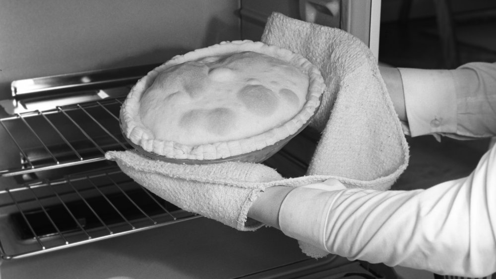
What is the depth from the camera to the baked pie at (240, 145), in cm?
128.7
